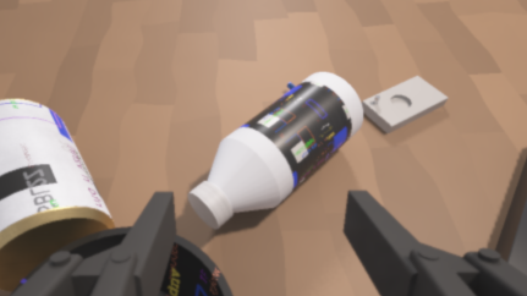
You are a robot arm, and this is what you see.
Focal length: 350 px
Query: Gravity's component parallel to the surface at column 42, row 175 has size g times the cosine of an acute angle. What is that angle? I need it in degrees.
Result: 64 deg.
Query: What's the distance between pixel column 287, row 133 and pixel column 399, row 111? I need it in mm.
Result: 139 millimeters.
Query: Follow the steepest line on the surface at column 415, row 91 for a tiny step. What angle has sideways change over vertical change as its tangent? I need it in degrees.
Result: 90 deg.
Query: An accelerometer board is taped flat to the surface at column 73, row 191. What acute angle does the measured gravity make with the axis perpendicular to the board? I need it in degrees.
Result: 47 deg.
